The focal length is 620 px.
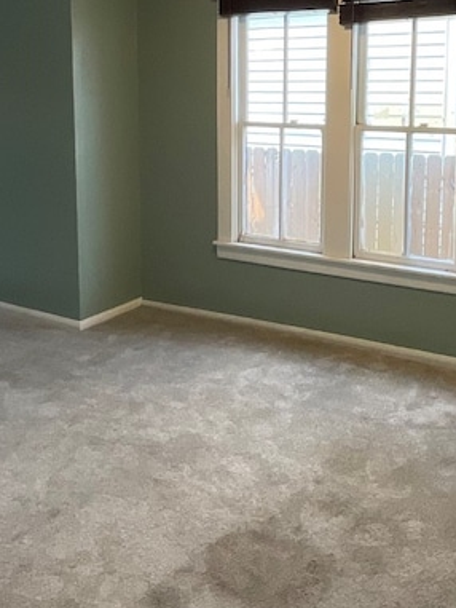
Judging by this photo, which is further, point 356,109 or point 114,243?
point 114,243

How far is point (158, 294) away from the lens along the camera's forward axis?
452 centimetres

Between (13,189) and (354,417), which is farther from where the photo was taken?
(13,189)

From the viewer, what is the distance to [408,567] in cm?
211

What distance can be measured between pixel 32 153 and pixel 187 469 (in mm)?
2401

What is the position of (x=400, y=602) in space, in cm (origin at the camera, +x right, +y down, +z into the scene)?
(52, 85, 198)

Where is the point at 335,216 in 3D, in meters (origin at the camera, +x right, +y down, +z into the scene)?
(0.63, -0.52, 3.56)

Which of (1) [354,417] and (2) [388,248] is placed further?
(2) [388,248]

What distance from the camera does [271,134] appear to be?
3.73m

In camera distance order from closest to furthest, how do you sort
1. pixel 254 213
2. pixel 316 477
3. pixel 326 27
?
pixel 316 477 < pixel 326 27 < pixel 254 213

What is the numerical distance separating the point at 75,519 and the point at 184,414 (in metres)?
0.75

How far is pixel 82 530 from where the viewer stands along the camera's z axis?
2425 mm

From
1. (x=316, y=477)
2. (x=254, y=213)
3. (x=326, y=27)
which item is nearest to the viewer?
(x=316, y=477)

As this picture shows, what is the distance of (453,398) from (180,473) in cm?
135

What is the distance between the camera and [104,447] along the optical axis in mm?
2917

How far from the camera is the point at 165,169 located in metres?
4.20

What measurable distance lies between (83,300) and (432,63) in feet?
8.51

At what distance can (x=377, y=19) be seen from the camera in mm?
3019

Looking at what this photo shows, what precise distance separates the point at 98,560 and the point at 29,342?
204 cm

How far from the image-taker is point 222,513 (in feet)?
8.02

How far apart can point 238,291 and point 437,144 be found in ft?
5.30

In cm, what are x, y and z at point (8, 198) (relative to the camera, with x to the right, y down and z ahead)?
(-143, -74, 435)

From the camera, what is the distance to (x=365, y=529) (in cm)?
229
